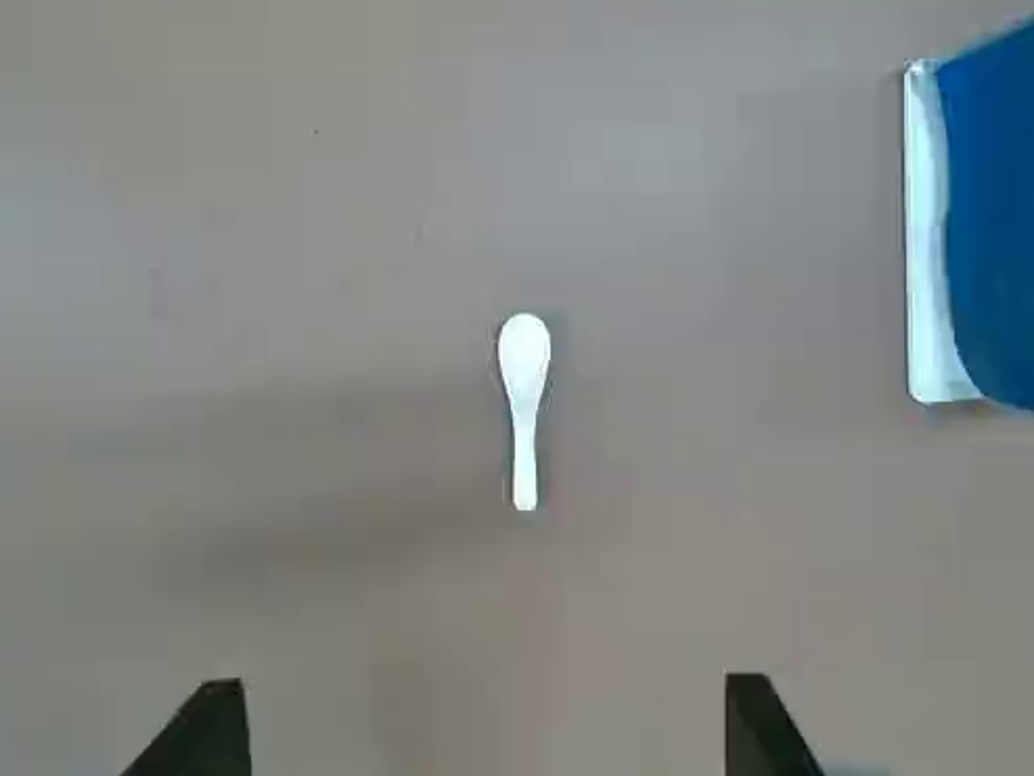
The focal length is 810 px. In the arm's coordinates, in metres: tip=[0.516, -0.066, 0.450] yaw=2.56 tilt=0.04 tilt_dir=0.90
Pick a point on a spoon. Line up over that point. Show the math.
Spoon: at (524, 411)
Going straight down, the gripper lands at: (530, 378)
Offset right in the image ≈ -0.005 m
Offset up in the image ≈ -0.024 m
Image right, in the arm's axes = (cos(yaw), sin(yaw)) = (cos(2.56), sin(2.56)) = (-0.836, 0.549)
Image up, in the arm's axes = (-sin(yaw), cos(yaw)) = (-0.549, -0.836)
Move = offset right × image right + offset up × image up = -0.005 × (-0.836, 0.549) + (-0.024) × (-0.549, -0.836) = (0.017, 0.017) m
New position = tip + move = (0.516, -0.066) + (0.017, 0.017) = (0.533, -0.049) m
Length of the move = √(0.017² + 0.017²) = 0.024 m
Lined up to begin with (within 0.02 m)? 0.024 ≥ 0.02, so no
